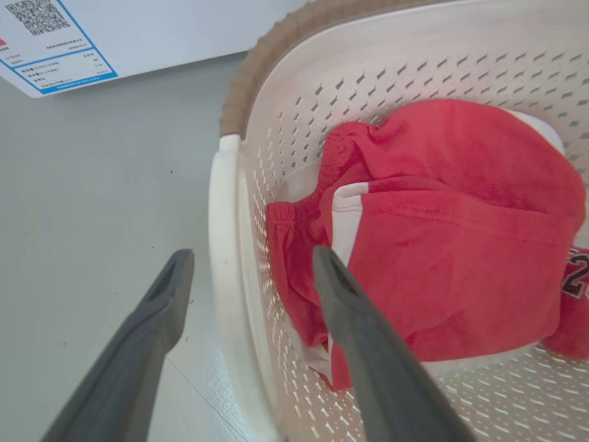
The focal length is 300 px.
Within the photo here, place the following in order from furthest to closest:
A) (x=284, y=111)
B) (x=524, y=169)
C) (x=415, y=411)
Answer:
(x=524, y=169)
(x=284, y=111)
(x=415, y=411)

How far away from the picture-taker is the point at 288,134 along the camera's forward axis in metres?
0.19

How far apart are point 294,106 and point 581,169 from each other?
233 millimetres

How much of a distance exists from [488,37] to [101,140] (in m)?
0.31

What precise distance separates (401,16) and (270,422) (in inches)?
7.11

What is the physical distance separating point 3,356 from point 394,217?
1.142ft

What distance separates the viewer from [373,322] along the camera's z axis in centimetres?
7.2

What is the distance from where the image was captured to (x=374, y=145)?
0.21m

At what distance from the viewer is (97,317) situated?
24.9 cm

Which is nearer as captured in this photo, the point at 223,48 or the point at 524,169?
the point at 524,169

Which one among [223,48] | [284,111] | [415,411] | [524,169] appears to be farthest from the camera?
[223,48]

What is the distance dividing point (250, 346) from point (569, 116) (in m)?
0.27

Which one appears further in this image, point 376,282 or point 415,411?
point 376,282

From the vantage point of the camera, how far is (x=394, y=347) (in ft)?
0.22

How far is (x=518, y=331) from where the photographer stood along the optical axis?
0.20 metres

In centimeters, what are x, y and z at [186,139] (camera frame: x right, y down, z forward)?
(-10.3, -7.7, 27.3)

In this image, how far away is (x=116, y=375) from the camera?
60 mm

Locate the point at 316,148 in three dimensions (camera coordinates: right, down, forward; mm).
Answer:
(16, -55, 232)

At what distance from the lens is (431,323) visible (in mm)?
193

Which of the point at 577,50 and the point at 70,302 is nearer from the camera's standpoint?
the point at 577,50

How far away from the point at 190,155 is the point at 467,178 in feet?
0.73

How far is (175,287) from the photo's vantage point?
0.279ft

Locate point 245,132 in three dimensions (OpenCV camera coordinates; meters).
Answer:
(-0.021, -0.038, 0.127)
